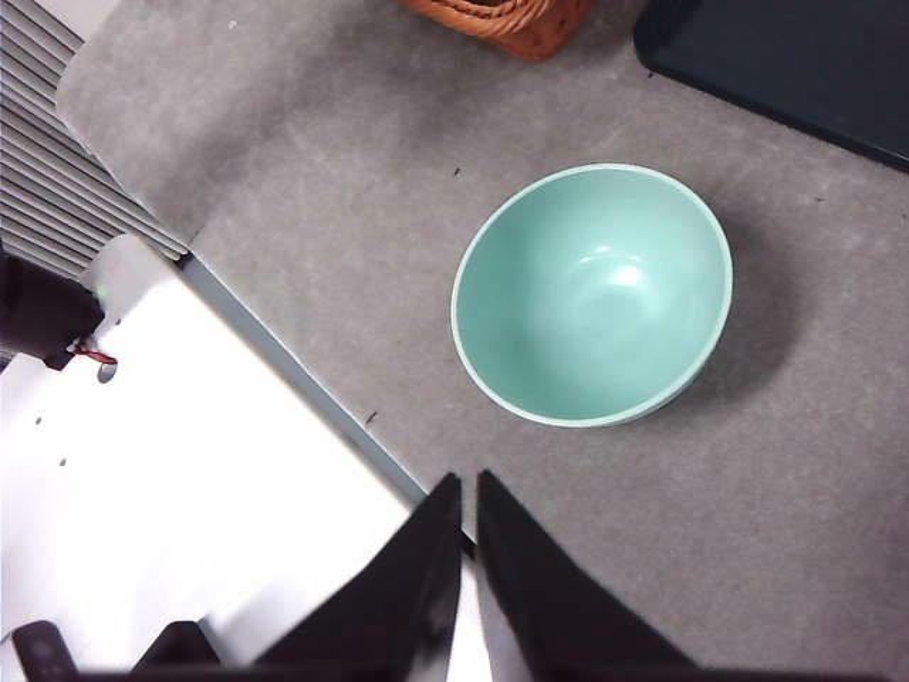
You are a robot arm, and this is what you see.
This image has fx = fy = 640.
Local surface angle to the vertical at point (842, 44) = 89 deg
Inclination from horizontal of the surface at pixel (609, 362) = 8 deg
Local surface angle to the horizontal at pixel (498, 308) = 65 deg
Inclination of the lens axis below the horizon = 58 deg
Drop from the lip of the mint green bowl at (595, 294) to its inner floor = 2.0 inches
